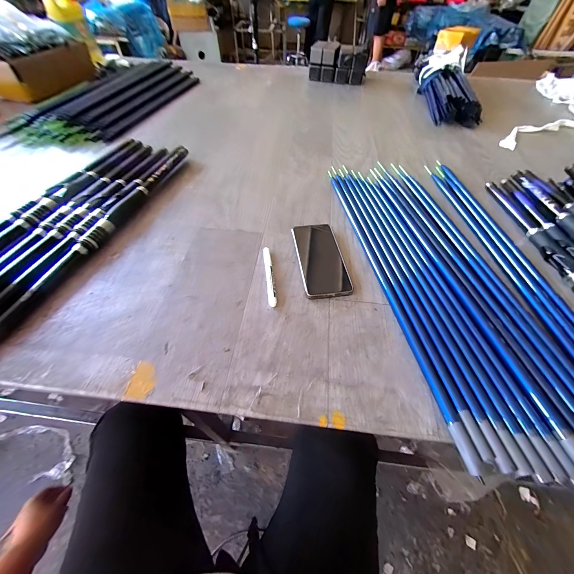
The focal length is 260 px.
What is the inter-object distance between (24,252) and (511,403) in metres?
0.72

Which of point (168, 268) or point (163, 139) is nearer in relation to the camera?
point (168, 268)

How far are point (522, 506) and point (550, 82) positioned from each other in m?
1.63

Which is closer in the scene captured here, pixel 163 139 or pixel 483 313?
pixel 483 313

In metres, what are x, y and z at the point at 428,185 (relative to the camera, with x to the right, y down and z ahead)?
(0.339, -0.242, 0.618)

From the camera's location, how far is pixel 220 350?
0.35 m

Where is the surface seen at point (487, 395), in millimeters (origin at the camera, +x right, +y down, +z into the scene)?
(238, 130, 308)

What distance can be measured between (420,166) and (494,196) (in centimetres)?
18.1

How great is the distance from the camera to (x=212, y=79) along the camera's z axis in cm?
102.4

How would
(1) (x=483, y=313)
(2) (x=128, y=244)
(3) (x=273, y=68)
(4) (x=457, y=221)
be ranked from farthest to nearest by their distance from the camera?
(3) (x=273, y=68)
(4) (x=457, y=221)
(2) (x=128, y=244)
(1) (x=483, y=313)

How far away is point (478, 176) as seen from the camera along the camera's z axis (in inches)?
24.79

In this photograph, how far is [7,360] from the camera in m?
0.33

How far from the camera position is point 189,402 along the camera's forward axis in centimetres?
30.6

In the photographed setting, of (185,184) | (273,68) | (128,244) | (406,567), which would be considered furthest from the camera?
(273,68)

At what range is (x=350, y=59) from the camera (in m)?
1.01

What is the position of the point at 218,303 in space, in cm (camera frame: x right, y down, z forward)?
(-10.6, 2.6, 39.9)

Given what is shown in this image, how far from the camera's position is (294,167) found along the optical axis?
64.7cm

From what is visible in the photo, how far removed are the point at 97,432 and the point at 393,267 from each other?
1.852 ft

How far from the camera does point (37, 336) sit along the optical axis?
0.35 metres

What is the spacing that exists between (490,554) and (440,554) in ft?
0.50

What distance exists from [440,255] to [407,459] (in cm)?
69.0

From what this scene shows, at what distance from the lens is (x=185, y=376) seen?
326 mm

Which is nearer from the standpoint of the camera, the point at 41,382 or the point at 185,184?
the point at 41,382
